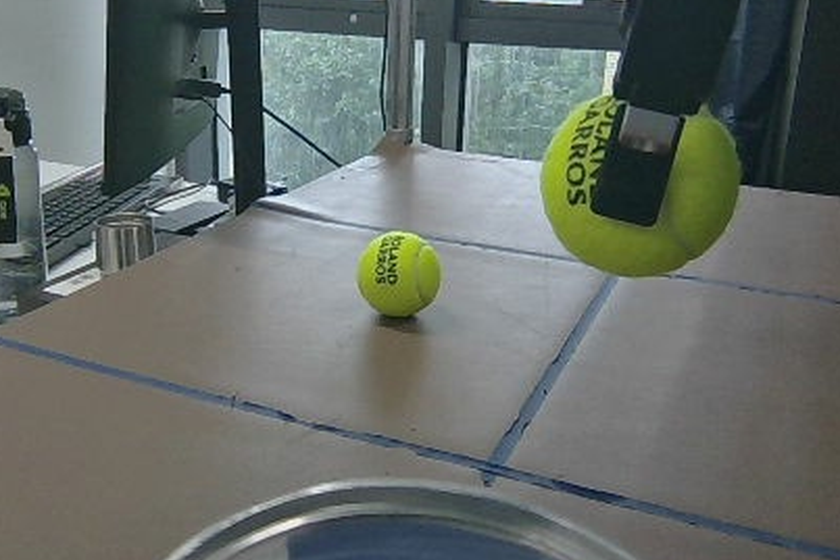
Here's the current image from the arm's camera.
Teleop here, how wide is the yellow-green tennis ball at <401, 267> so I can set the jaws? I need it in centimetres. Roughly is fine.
approximately 7 centimetres
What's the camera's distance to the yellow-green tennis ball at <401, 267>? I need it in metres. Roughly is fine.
approximately 0.77 metres
